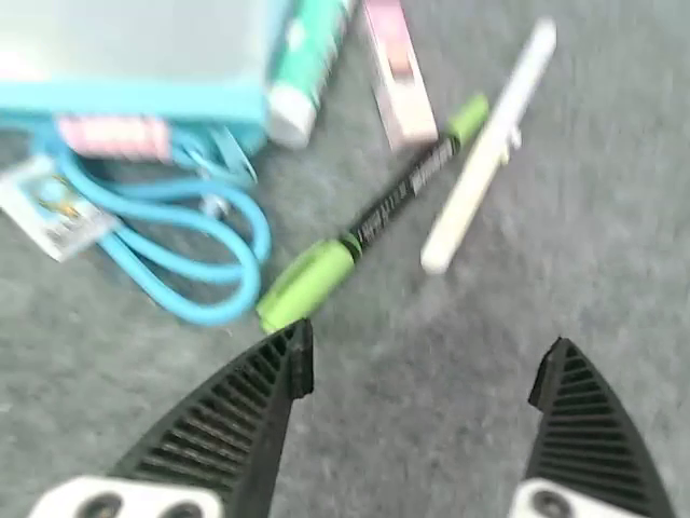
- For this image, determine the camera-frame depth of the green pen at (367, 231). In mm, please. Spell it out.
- One hundred eighty-six millimetres
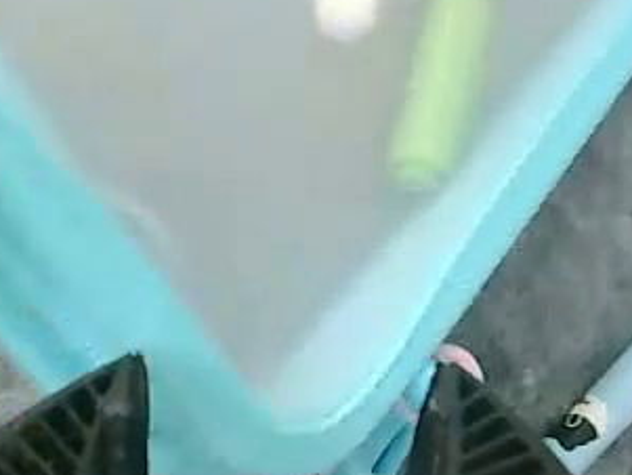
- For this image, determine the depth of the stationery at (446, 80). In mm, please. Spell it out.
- Two hundred thirteen millimetres
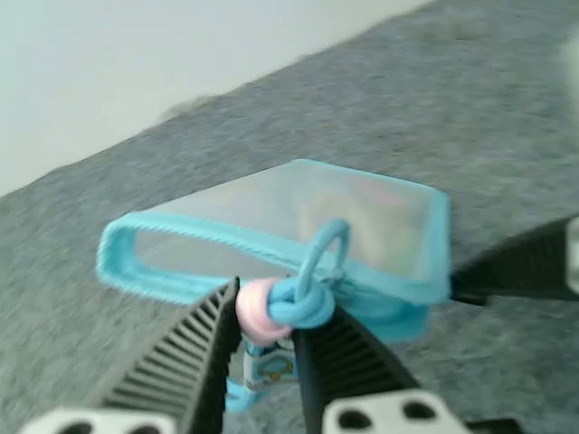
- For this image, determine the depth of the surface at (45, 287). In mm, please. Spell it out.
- Three hundred eleven millimetres
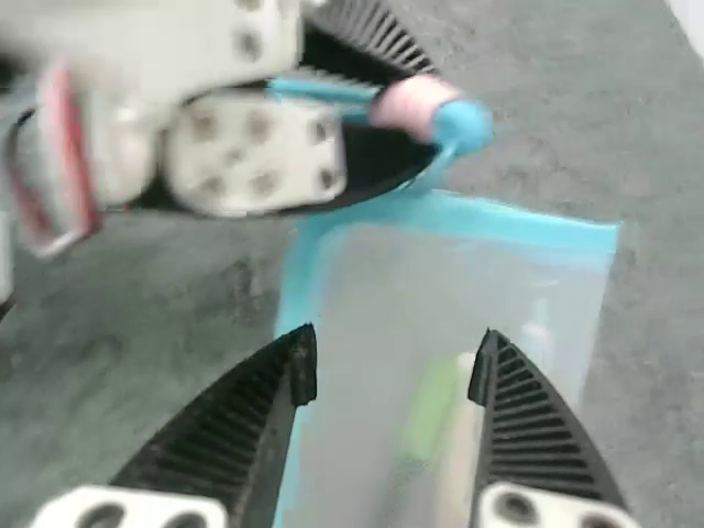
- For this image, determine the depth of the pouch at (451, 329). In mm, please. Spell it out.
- Two hundred seventy millimetres
